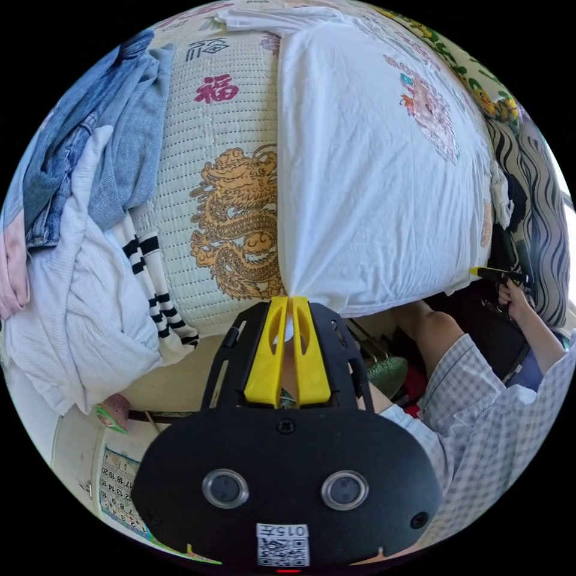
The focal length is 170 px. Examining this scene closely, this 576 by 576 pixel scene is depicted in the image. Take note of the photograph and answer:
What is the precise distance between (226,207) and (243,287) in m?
0.110

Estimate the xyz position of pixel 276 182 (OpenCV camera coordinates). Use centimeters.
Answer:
(-1.9, -14.6, 19.0)

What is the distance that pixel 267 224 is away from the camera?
21.2cm

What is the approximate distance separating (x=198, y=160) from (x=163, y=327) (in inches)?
8.79

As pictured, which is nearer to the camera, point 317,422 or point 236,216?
point 317,422

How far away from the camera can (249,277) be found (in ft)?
0.745

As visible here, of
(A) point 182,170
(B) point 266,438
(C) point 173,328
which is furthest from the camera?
(C) point 173,328

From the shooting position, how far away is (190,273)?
0.201 m

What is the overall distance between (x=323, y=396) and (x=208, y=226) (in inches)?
8.63

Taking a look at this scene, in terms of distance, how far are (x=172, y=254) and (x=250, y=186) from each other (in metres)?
0.136

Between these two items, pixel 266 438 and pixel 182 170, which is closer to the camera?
pixel 266 438

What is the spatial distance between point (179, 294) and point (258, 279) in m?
0.113

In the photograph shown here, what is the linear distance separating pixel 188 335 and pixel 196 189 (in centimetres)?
20.7

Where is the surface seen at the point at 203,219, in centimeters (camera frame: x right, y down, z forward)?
(-11.3, -9.7, 18.7)

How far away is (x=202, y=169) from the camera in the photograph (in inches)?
6.39

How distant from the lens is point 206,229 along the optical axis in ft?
0.630

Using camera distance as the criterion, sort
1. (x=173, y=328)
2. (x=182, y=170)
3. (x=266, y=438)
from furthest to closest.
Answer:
1. (x=173, y=328)
2. (x=182, y=170)
3. (x=266, y=438)

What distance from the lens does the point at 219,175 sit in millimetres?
172

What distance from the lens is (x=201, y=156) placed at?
0.154m

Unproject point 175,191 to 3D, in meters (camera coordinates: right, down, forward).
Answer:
(-0.150, -0.134, 0.163)

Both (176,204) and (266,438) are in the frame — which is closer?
(266,438)

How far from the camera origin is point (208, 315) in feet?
0.746

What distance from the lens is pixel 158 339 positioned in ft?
0.590
